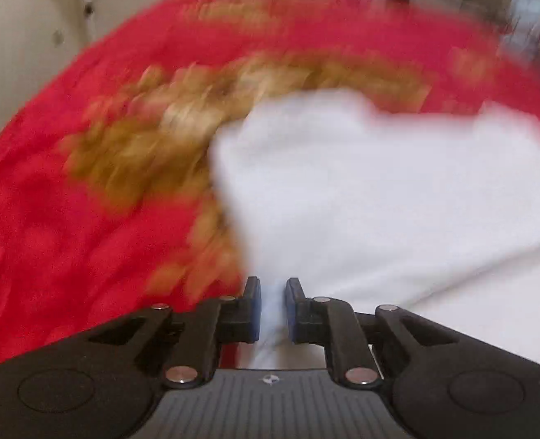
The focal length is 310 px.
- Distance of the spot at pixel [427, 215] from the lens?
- That's 0.202 m.
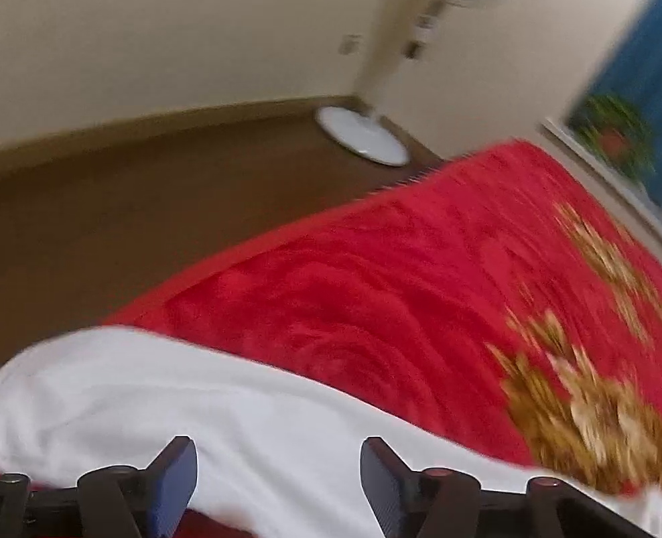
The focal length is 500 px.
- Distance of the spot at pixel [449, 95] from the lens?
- That's 1.919 m.
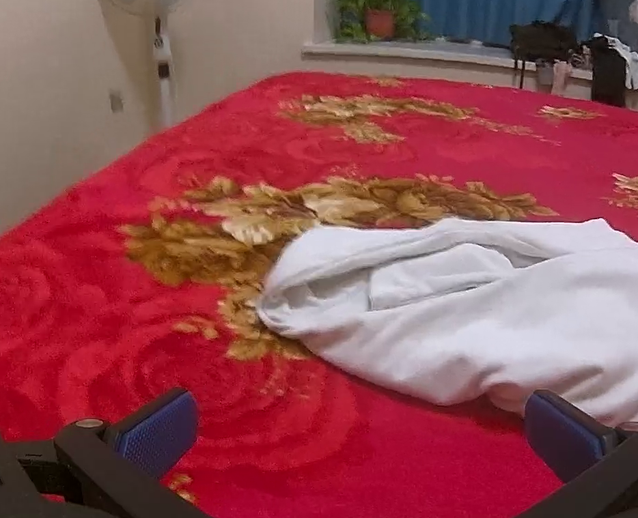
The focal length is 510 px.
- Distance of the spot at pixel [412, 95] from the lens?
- That's 1.307 m.
